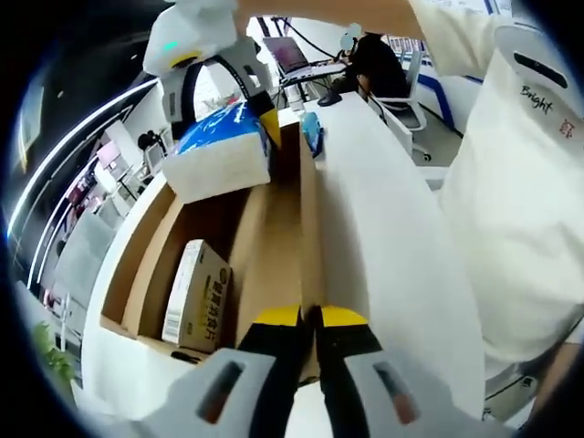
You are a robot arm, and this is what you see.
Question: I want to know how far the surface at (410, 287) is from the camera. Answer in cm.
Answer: 15.7 cm.

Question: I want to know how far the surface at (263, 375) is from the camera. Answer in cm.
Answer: 4.8 cm.

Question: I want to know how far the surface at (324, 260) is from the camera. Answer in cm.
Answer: 20.8 cm.

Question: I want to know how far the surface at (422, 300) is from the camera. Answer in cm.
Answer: 14.4 cm.

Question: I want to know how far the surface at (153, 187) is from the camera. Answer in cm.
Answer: 72.3 cm.

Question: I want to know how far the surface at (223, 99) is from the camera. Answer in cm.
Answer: 338.5 cm.

